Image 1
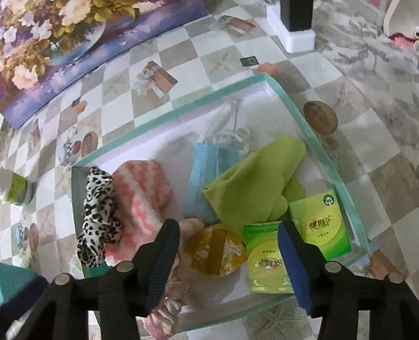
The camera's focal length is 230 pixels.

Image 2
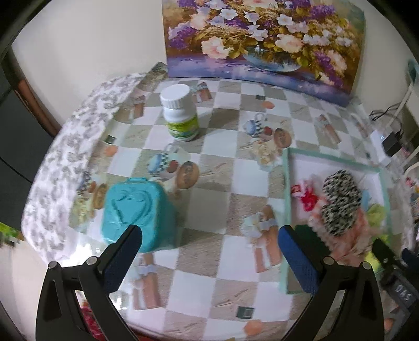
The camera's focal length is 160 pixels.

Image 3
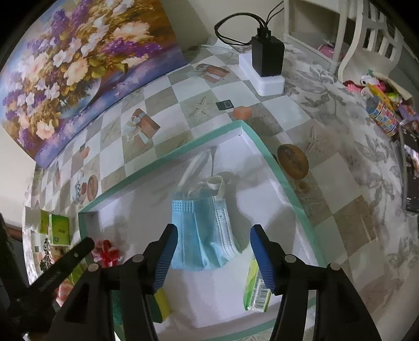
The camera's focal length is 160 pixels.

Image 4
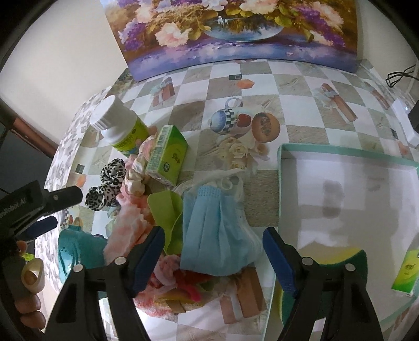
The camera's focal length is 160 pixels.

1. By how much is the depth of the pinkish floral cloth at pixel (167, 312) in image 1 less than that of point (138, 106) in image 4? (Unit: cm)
14.4 cm
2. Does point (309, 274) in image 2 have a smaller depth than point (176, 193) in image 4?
Yes
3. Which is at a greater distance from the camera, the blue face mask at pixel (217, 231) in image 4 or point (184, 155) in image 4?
Point (184, 155) in image 4
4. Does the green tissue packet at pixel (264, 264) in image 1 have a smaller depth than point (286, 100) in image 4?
Yes
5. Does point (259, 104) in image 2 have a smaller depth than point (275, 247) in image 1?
No
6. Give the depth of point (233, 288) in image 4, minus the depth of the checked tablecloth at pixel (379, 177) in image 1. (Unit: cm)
-5.1 cm
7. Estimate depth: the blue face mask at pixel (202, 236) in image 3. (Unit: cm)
15.7 cm
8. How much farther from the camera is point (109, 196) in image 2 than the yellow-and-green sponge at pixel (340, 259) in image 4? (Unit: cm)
4.6 cm
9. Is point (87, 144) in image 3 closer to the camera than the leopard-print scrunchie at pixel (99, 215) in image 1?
No
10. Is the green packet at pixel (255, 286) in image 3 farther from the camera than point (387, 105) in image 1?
No
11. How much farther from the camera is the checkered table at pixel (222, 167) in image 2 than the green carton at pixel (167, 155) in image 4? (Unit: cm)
10.1 cm
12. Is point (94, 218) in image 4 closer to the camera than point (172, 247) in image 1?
No
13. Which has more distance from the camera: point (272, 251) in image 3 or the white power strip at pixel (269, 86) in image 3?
The white power strip at pixel (269, 86) in image 3
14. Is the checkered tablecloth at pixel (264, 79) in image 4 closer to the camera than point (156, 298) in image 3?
No
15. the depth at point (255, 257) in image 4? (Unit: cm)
14.5 cm
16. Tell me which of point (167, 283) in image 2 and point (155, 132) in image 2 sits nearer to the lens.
Point (167, 283) in image 2
